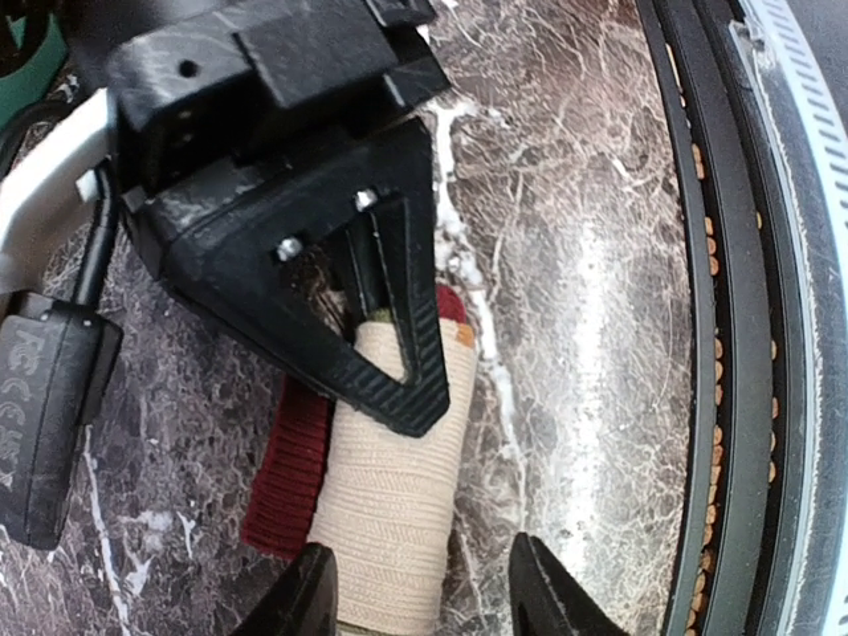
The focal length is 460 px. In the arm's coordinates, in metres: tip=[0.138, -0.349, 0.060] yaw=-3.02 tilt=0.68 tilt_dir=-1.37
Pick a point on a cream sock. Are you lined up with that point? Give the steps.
Cream sock: at (384, 516)
Going straight down, the gripper lands at: (426, 540)
Offset right in the picture ≈ -0.010 m
Offset up in the picture ≈ 0.006 m
Picture right, in the arm's axes = (cos(yaw), sin(yaw)) = (cos(-3.02), sin(-3.02)) = (-0.993, -0.121)
Picture up, in the arm's axes = (-sin(yaw), cos(yaw)) = (0.121, -0.993)
Move = offset right × picture right + offset up × picture up = -0.010 × (-0.993, -0.121) + 0.006 × (0.121, -0.993) = (0.011, -0.005) m
New position = tip + move = (0.138, -0.349) + (0.011, -0.005) = (0.149, -0.354) m
Distance to move = √(0.011² + (-0.005)²) = 0.012 m
Lined up (within 0.02 m)? 0.012 < 0.02, so yes
